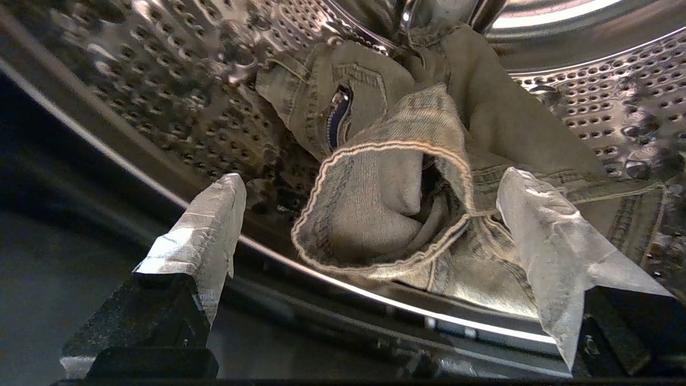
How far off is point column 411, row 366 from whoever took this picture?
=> approx. 0.201 m
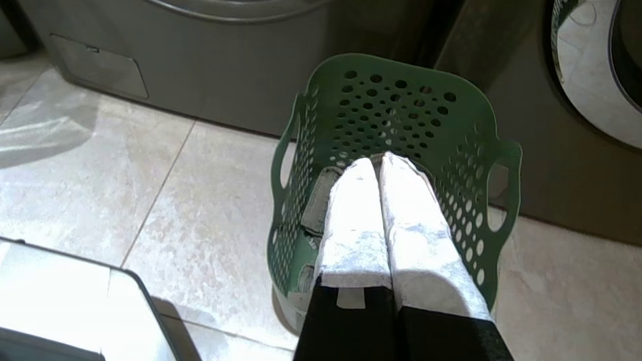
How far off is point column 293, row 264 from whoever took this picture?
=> approx. 0.796 m
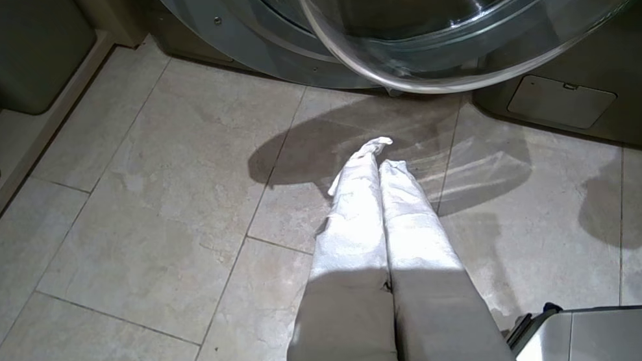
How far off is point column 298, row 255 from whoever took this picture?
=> approx. 0.810 m
